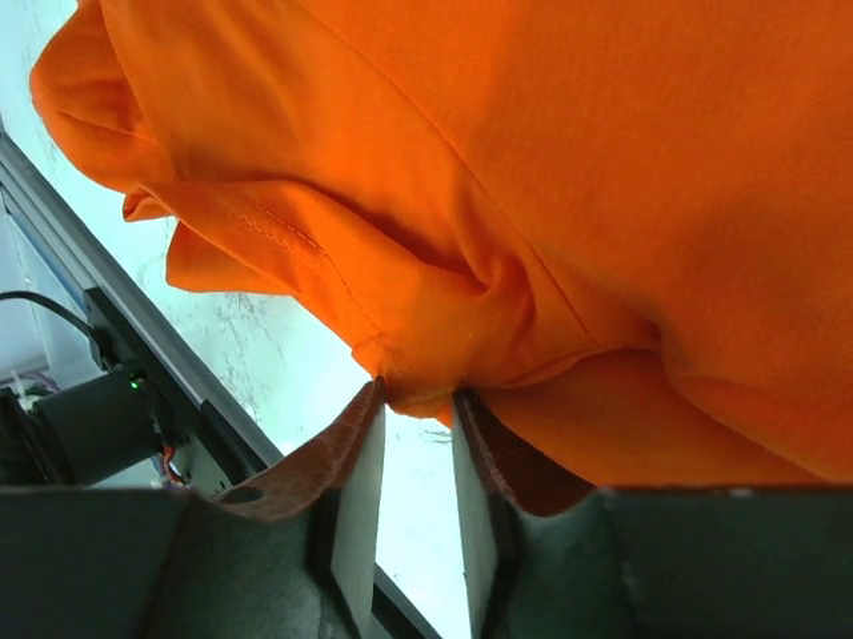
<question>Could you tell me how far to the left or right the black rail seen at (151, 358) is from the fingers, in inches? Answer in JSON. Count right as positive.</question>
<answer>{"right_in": -6.9}</answer>
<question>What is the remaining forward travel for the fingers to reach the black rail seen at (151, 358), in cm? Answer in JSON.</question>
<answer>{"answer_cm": 12.1}</answer>
